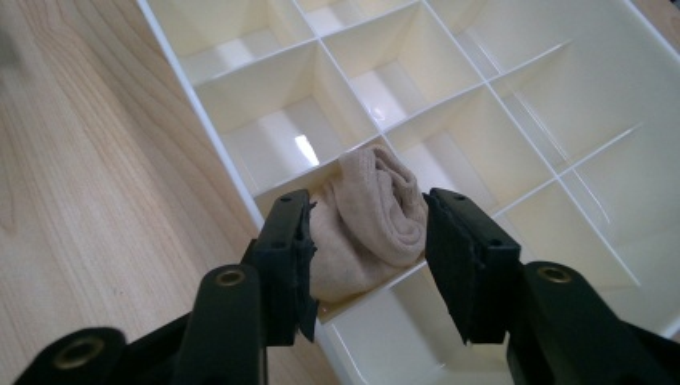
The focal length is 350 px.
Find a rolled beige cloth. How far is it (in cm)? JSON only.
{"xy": [372, 220], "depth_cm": 14.2}
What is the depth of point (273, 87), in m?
0.178
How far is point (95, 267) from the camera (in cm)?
16.8
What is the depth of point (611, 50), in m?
0.172
